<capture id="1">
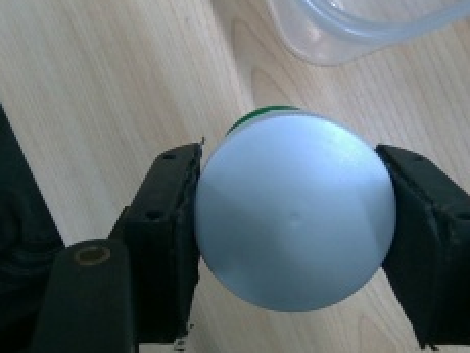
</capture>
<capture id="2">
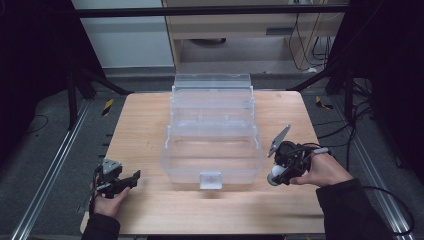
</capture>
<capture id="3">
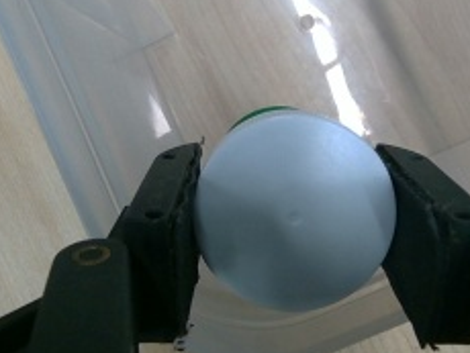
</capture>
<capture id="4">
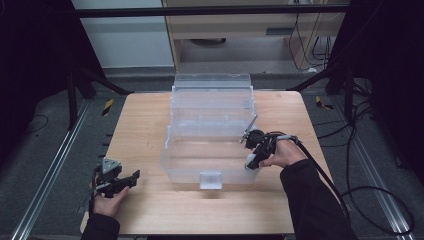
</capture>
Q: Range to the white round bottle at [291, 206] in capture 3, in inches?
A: approx. 3.3 in
